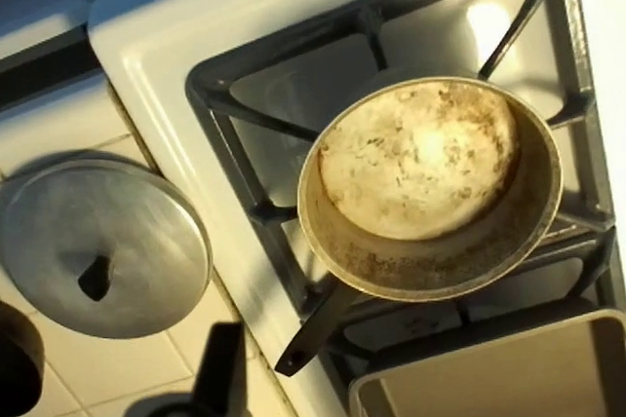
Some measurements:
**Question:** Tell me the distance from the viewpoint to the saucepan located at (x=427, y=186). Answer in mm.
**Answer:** about 503 millimetres

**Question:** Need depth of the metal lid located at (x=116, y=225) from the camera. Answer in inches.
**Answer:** about 20.4 inches

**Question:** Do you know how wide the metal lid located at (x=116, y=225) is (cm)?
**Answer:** about 15.8 centimetres

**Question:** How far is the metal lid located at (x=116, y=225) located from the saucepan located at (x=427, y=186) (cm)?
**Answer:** about 22.5 centimetres

